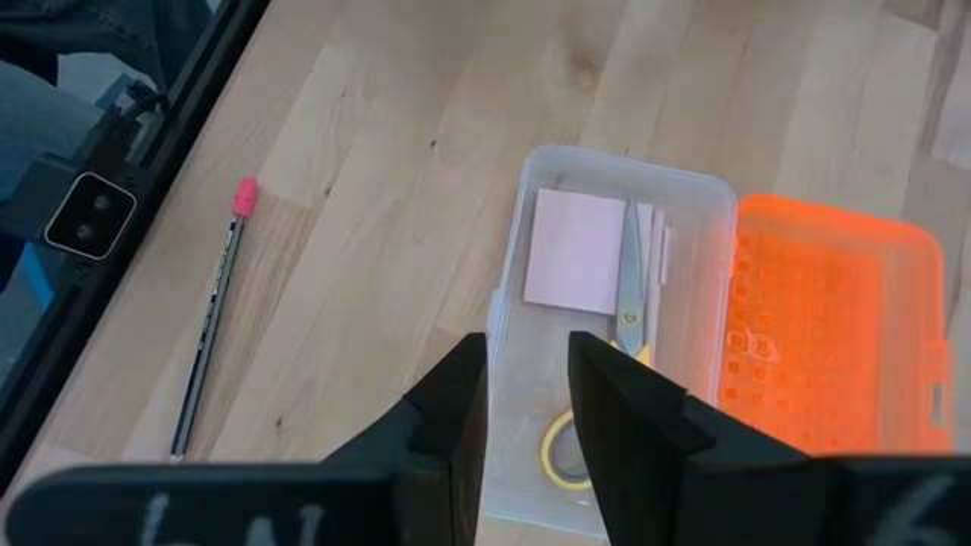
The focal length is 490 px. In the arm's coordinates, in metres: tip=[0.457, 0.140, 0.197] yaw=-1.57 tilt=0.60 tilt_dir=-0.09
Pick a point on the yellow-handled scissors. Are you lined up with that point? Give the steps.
Yellow-handled scissors: pixel (625, 305)
Spot straight below the gripper: (480, 380)
Error right in the image ≈ 0.094 m
Error up in the image ≈ 0.048 m
Image right, in the arm's axes = (cos(yaw), sin(yaw)) = (cos(-1.57), sin(-1.57)) = (0.001, -1.000)
Image up, in the arm's axes = (-sin(yaw), cos(yaw)) = (1.000, 0.001)
Move = error right × image right + error up × image up = 0.094 × (0.001, -1.000) + 0.048 × (1.000, 0.001) = (0.048, -0.094) m
Target = tip + move = (0.457, 0.140) + (0.048, -0.094) = (0.505, 0.046) m
Length of the move = √(0.048² + (-0.094)²) = 0.106 m
Lined up (within 0.02 m)? 0.106 ≥ 0.02, so no
